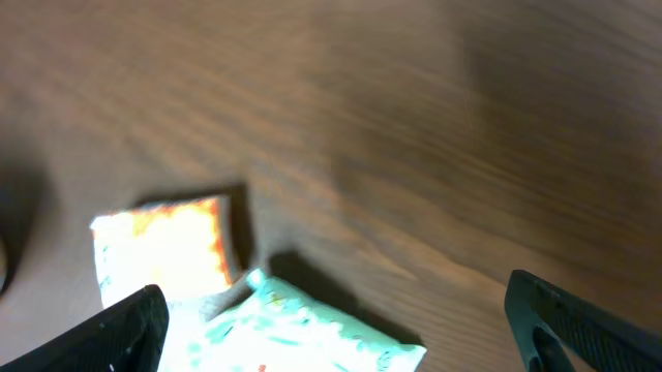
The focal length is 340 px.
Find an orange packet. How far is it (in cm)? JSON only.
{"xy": [166, 243], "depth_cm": 18.2}
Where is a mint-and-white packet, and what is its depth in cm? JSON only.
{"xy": [309, 331], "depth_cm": 18.6}
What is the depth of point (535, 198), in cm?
21.8
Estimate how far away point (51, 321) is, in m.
0.208
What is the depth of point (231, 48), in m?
0.221
